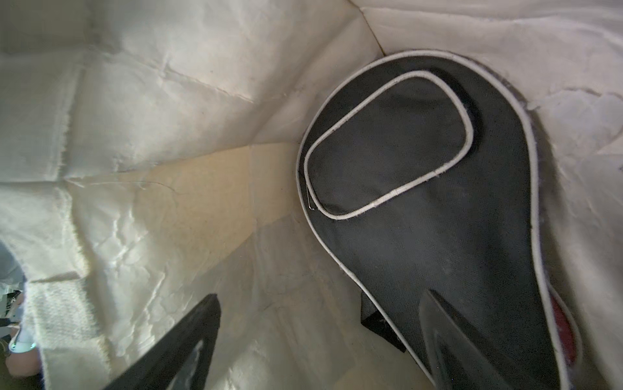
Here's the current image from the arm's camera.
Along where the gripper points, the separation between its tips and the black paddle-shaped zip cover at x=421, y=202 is 3.8 in.
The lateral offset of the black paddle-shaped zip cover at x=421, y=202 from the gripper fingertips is 3.6 in right.
